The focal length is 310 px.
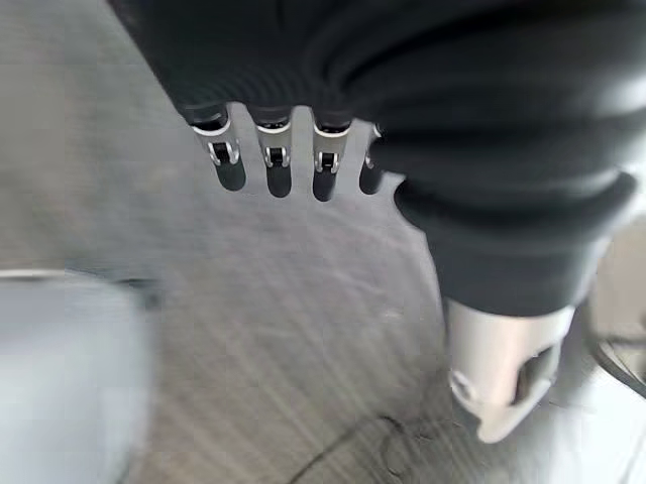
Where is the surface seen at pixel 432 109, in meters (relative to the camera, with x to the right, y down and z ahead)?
(0.016, -0.024, 0.051)

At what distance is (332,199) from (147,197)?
387 millimetres

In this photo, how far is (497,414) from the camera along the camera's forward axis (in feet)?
0.284

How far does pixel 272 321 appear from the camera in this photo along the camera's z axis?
0.727m

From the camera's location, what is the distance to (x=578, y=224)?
4.9 centimetres

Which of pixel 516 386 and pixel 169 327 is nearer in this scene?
pixel 516 386

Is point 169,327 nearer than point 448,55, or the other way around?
point 448,55

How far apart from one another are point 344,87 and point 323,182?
5.04 inches

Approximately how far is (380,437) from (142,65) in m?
1.057

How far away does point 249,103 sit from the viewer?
7.8 centimetres

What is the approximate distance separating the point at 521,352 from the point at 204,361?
696 mm

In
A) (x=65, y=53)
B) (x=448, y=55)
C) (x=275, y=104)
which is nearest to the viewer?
(x=448, y=55)

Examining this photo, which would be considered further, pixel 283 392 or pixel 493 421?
pixel 283 392

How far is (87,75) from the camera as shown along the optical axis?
0.514 metres

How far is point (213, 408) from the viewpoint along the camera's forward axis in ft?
2.256

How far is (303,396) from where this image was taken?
79.6cm

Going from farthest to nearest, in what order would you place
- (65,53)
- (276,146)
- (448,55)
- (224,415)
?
(224,415) → (65,53) → (276,146) → (448,55)

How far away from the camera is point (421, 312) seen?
3.149 feet

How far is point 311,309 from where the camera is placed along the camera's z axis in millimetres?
775

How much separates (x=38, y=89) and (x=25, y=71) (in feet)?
0.101

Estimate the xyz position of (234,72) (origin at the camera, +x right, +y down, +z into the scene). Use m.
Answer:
(-0.020, -0.040, 0.067)

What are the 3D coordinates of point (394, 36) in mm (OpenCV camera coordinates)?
(9, -32, 46)
